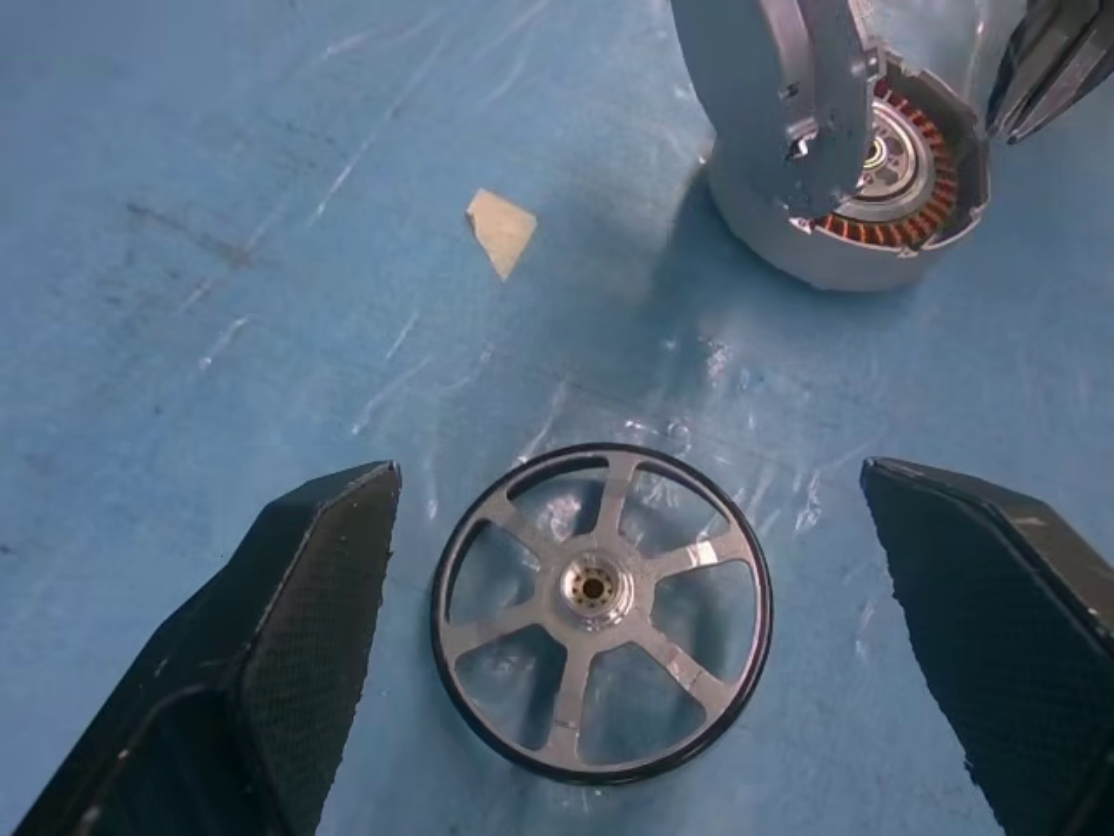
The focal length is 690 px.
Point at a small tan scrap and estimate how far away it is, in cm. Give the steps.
Position in the image: (502, 232)
Endpoints: (467, 219), (524, 250)
Span in the image = √((524 − 467)² + (250 − 219)²) = 65 px
Real span ≈ 2.3 cm
Distance from the camera = focal length × real span ÷ span in the image = 690 × 2.3 ÷ 65 = 24.4 cm
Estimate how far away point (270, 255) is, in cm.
22.5
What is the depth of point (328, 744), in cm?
7.6
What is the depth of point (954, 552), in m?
0.08
